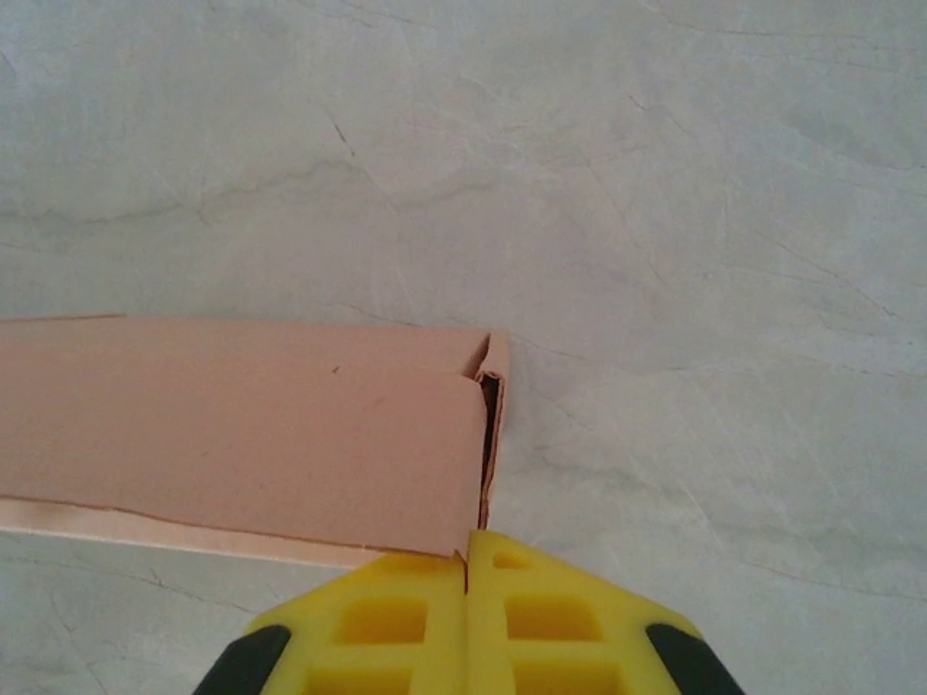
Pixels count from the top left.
I'm aiming for the paper box located at x=333, y=445: left or right from here? Format: JSON
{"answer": "left"}
What's the approach distance from the fingertips to the paper box located at x=333, y=445? (Unit: centimeters) Round it. Format: JSON
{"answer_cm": 1}
